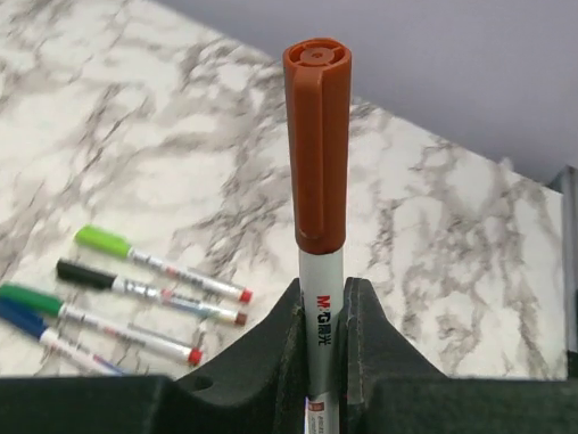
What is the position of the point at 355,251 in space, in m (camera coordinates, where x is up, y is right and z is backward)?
(-0.032, 0.064, -0.461)

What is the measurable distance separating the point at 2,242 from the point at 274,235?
0.207 metres

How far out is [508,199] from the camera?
56.8 cm

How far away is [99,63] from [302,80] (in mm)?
527

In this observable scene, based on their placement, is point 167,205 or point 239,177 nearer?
point 167,205

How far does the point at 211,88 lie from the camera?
1.865 feet

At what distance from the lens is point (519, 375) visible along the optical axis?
1.343 feet

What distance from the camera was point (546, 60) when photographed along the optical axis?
1.824 feet

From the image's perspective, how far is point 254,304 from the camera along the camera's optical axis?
1.314 ft

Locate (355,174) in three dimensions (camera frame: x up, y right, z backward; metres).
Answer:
(0.045, 0.073, -0.531)

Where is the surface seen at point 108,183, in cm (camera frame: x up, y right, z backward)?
(2.8, -15.3, -44.8)

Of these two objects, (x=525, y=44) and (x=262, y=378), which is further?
(x=525, y=44)

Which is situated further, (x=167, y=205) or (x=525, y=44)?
(x=525, y=44)

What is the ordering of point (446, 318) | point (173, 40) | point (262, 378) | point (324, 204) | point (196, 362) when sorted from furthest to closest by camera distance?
point (173, 40) → point (446, 318) → point (196, 362) → point (324, 204) → point (262, 378)

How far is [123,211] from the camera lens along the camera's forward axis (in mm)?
433

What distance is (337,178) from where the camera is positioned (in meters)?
0.096

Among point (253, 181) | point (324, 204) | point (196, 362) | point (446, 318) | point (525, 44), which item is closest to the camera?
point (324, 204)

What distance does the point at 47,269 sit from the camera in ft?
1.260

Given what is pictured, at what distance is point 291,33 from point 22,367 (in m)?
0.502

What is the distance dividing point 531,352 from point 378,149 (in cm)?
27.5

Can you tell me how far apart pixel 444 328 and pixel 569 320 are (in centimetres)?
15.0

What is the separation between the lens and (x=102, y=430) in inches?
1.32

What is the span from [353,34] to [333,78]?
587 millimetres
